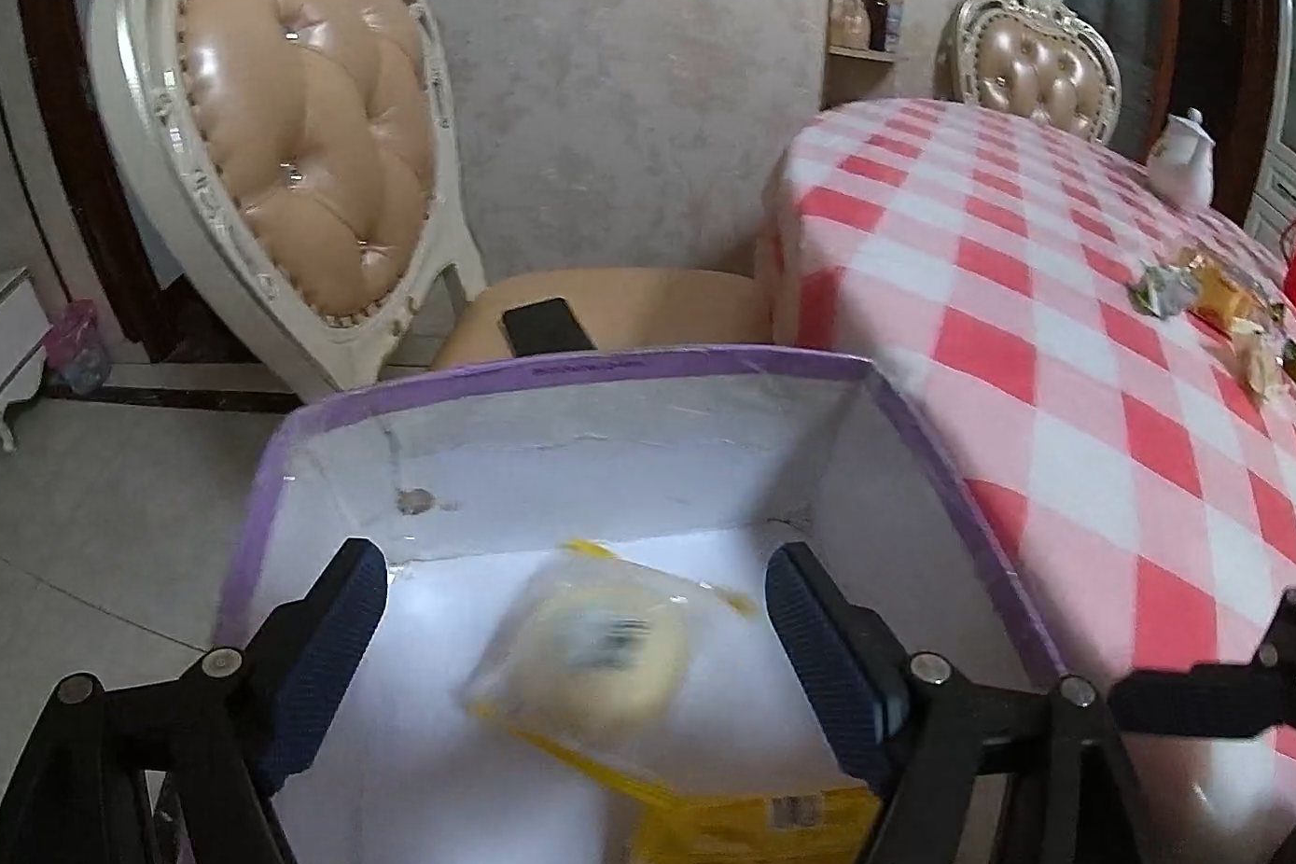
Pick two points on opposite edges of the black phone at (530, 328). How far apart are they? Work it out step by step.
Actual span ≈ 8.9 cm
Edge pixels: (502, 331), (581, 323)
Span in pixels = √((581 − 502)² + (331 − 323)²) = 79 px
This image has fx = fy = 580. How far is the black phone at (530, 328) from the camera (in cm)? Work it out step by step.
Distance = focal length × actual span / span in pixels = 580 × 8.9 / 79 = 65.3 cm
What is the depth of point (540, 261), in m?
1.224
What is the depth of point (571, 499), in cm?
26.2
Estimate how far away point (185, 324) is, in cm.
172.5
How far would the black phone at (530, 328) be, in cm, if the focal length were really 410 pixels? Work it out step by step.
Distance = focal length × actual span / span in pixels = 410 × 8.9 / 79 = 46.2 cm
